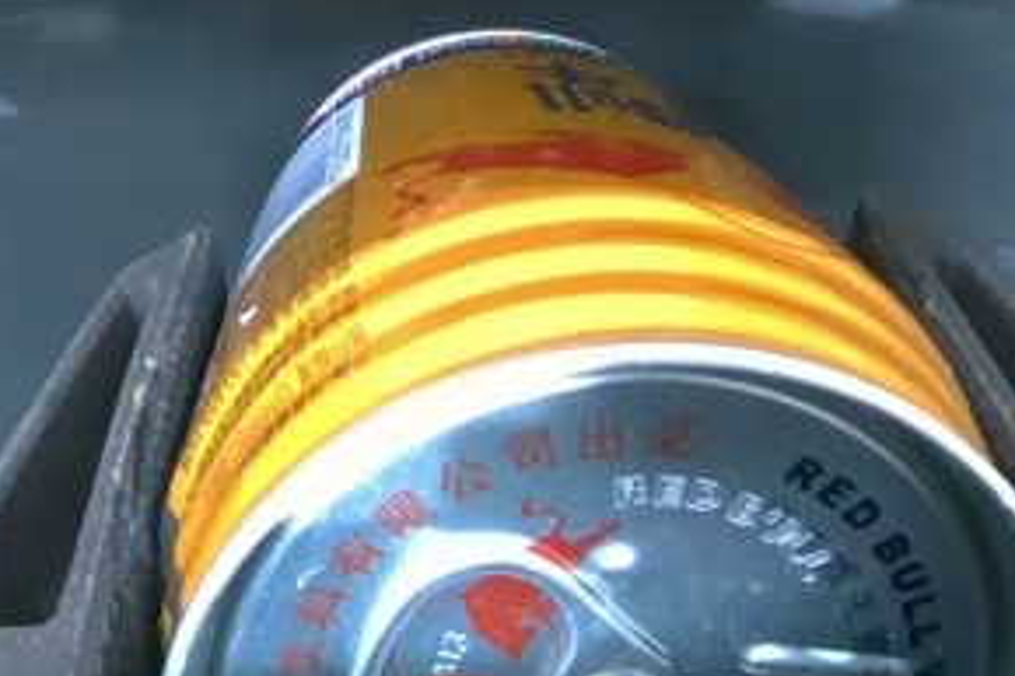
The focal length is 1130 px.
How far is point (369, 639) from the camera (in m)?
0.075
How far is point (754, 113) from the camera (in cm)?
16.3
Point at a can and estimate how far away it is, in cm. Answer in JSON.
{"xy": [624, 639], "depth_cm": 7.7}
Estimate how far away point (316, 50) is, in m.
0.153
